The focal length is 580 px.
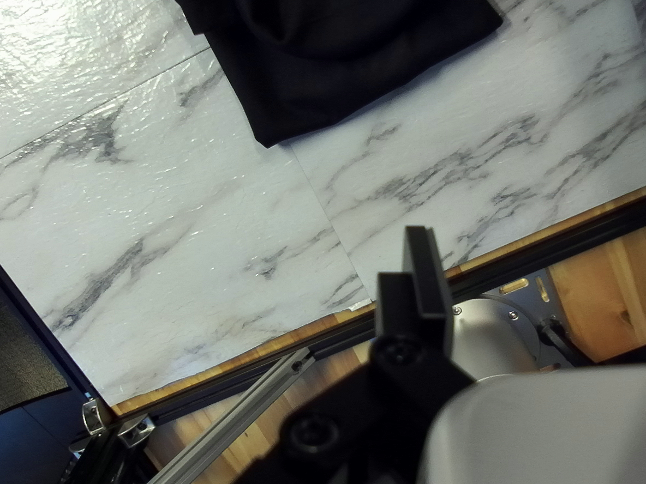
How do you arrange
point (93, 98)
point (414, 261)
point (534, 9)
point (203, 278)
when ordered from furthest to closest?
point (203, 278) → point (93, 98) → point (534, 9) → point (414, 261)

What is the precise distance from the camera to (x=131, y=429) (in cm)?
60.9

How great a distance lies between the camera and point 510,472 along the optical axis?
67 millimetres

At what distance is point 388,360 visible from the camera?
0.337 ft

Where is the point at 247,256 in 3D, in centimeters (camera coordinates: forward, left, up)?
(55.6, 7.2, -1.4)

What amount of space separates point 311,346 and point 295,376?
1.31 inches

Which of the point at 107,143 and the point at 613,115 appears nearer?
the point at 613,115

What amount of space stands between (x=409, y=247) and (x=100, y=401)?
1.919 ft

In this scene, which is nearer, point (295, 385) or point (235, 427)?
point (235, 427)

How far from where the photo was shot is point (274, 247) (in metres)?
0.551

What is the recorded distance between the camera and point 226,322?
0.583m

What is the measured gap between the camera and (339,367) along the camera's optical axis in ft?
1.973

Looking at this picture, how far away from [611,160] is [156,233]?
0.423m

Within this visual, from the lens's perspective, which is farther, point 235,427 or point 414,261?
point 235,427

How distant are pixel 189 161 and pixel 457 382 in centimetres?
46.2

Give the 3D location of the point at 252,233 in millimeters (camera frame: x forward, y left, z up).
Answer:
(546, 66, 9)

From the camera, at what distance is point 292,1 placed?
42.5 cm

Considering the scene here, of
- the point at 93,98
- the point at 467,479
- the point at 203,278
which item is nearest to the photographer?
the point at 467,479

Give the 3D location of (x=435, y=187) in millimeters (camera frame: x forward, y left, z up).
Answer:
(521, -103, 50)

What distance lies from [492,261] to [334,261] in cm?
15.2

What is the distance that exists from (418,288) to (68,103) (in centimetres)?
47.7

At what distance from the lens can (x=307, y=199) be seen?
531 millimetres

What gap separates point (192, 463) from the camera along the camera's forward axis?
507mm
